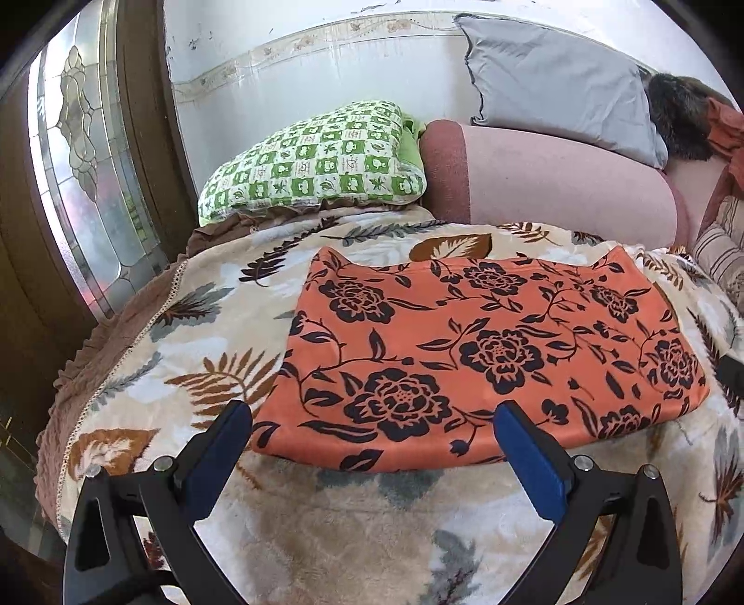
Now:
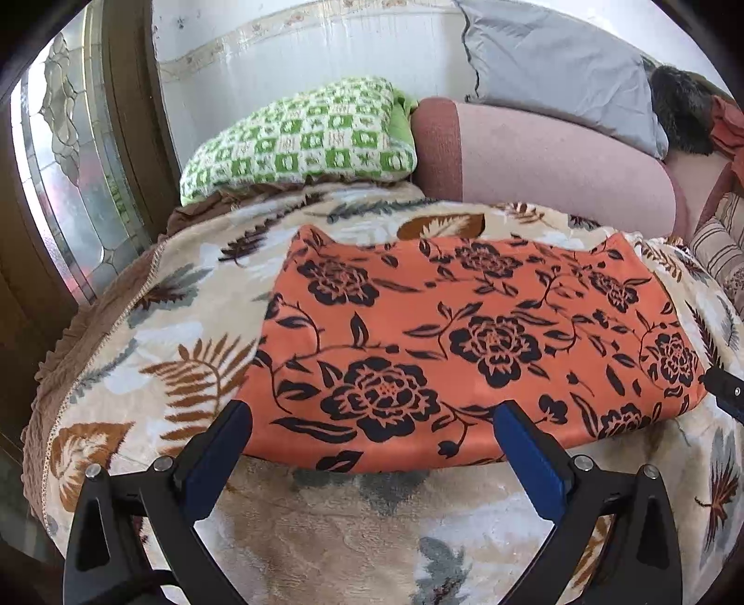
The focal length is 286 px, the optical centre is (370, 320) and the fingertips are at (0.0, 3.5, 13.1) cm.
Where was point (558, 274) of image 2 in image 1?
[561, 289]
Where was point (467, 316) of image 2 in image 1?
[475, 330]
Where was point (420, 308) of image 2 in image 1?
[432, 324]
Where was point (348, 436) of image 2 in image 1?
[369, 437]
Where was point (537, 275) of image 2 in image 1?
[540, 291]
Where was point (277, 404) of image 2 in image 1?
[304, 409]
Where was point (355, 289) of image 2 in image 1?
[372, 307]
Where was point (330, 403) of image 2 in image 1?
[352, 409]
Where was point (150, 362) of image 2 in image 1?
[175, 374]
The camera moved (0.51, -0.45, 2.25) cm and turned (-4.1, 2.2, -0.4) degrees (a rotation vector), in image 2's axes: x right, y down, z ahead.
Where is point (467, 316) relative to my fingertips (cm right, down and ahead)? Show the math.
Same point in image 1: (475, 330)
Lens distortion: small
With the camera's turn undone = (475, 330) rotated by (4.1, -2.2, 0.4) degrees = (463, 310)
Shift in y = 310 - 316 = -6 px, too small to triangulate
Depth by eye ≈ 23.5 cm
Right of the camera ≈ 8.3 cm
Down from the camera ≈ -0.4 cm
From the fingertips = (right, down, depth) - fingertips = (8.3, -0.4, 23.5) - (0.0, 3.5, 13.1) = (8.3, -3.9, 10.4) cm
Between the fingers? no
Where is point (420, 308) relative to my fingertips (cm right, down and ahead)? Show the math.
Same point in image 1: (432, 324)
Lens distortion: small
With the camera's turn undone = (432, 324) rotated by (4.1, -2.2, 0.4) degrees = (421, 304)
Shift in y = 304 - 308 = -4 px, too small to triangulate
Depth by eye ≈ 24.4 cm
Right of the camera = (x - centre x) × depth / focal length = (420 - 370) × 24.4 / 286 = 4.3 cm
Down from the camera = (y - centre y) × depth / focal length = (308 - 320) × 24.4 / 286 = -1.0 cm
From the fingertips = (right, down, depth) - fingertips = (4.3, -1.0, 24.4) - (0.0, 3.5, 13.1) = (4.3, -4.5, 11.3) cm
Between the fingers? no
